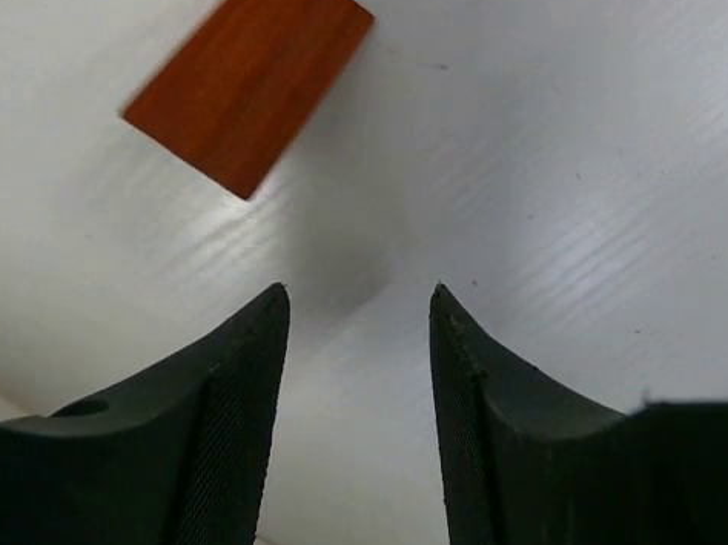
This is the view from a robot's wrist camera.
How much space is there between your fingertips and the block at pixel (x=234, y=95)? 0.055 metres
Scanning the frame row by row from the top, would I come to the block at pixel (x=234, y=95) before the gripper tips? yes
